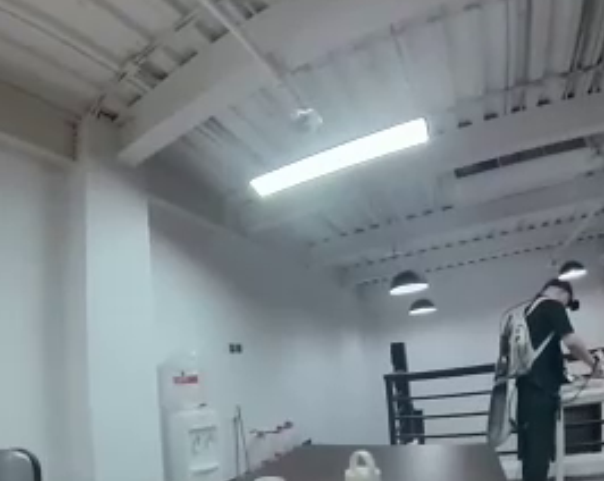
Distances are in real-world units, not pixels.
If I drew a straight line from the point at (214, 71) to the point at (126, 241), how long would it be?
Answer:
3.6ft
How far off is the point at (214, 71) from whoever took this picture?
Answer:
5.9ft
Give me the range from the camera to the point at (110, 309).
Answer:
5.4ft
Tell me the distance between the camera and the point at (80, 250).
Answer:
5.5ft
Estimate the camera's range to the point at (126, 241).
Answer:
6.3ft
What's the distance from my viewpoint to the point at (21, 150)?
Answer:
5.5ft
